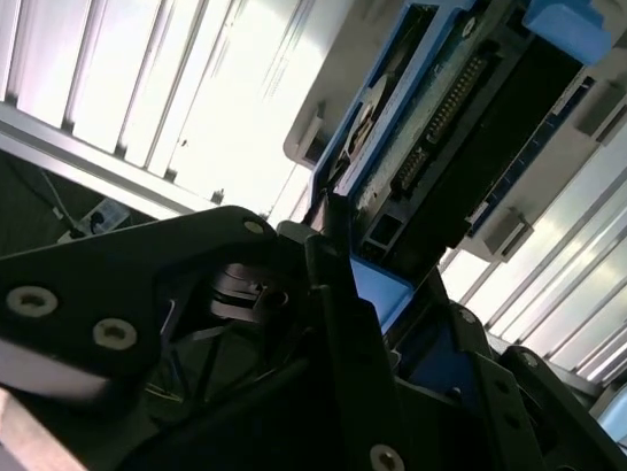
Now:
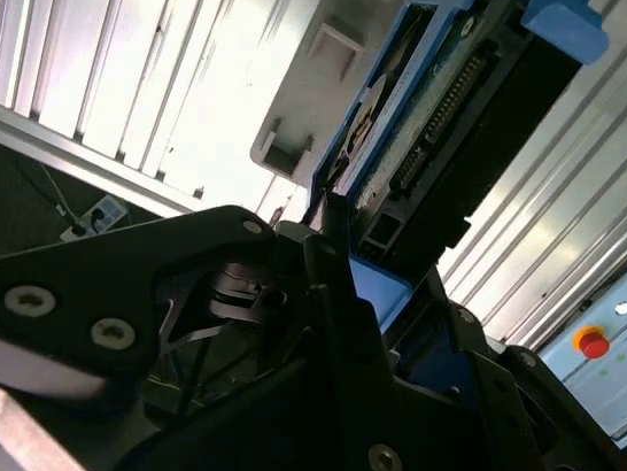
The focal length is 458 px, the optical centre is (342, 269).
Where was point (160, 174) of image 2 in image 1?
[170, 173]
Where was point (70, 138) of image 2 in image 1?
[59, 128]
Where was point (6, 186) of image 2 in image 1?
[0, 188]
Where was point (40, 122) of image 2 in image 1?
[20, 108]
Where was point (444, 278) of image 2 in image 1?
[512, 299]
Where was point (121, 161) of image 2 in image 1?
[121, 157]
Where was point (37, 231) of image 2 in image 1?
[33, 236]
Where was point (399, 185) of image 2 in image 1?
moved
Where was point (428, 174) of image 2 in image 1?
moved
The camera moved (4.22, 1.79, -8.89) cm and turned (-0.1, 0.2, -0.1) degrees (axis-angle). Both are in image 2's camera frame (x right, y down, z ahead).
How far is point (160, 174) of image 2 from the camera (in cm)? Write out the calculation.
Same point in image 1: (170, 173)
Lens distortion: small
Corrected for the turn = (170, 173) rotated by (0.1, -0.2, 0.1) degrees = (168, 172)
Parallax in x = 168 - 160 = 8 px, too small to triangulate
Estimated depth ≈ 45.3 cm
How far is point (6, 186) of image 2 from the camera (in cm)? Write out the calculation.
Same point in image 1: (0, 188)
Lens distortion: small
Corrected for the turn = (0, 188) rotated by (0.1, -0.2, 0.1) degrees = (-2, 186)
Parallax in x = -2 - 6 = -8 px, too small to triangulate
Estimated depth ≈ 131.0 cm
